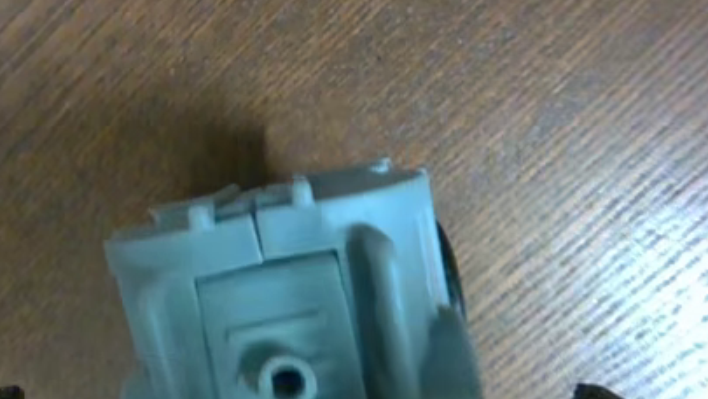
**Question:** what is distance of the point at (631, 284) to the camera
Use inches.
**Answer:** 5.7 inches

**Question:** In this image, which is closer: the point at (207, 261) or the point at (418, 25)?
**Answer:** The point at (207, 261)

**Question:** For this image, determine the depth of the point at (682, 252). Use inches.
**Answer:** 5.7 inches

